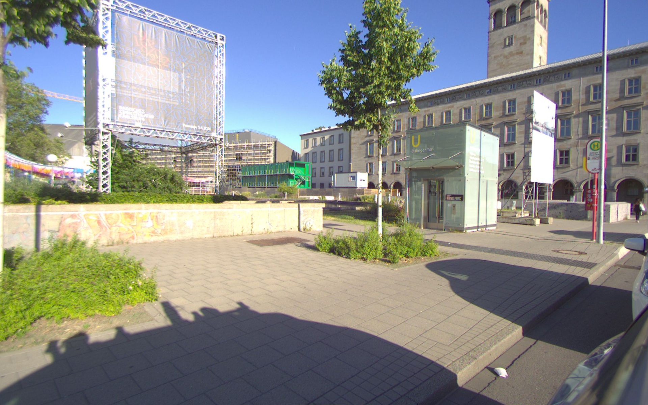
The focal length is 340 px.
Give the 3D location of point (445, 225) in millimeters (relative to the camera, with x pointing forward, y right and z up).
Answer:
(13881, 5223, -1092)

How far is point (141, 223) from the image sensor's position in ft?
27.0

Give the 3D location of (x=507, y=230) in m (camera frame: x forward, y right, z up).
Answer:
(13.99, 7.83, -1.28)

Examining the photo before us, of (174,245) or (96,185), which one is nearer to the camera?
(174,245)

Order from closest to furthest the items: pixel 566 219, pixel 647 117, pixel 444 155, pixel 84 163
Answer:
pixel 444 155 < pixel 84 163 < pixel 566 219 < pixel 647 117

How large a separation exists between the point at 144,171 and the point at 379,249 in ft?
40.7

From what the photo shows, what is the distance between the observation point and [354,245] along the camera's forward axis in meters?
7.30

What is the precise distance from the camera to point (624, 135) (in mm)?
43051

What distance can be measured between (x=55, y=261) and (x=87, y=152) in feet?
49.8

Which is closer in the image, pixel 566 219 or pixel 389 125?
pixel 389 125

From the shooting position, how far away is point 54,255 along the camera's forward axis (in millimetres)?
4585

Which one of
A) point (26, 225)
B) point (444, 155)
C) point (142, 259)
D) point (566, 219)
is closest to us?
point (142, 259)

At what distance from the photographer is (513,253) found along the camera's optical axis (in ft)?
27.3

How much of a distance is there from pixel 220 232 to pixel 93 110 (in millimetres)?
9746

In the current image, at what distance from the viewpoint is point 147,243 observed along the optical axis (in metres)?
8.08

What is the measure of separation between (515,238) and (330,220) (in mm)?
7595

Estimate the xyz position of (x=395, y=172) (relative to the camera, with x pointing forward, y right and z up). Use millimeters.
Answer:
(69557, 15620, 5268)

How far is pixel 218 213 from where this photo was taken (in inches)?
376

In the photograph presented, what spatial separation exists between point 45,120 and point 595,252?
84.0 m

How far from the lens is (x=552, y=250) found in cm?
890

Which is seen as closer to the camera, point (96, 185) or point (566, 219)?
point (96, 185)

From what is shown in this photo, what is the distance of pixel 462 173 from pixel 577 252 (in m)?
5.25

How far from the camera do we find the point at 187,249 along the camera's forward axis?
7426 mm
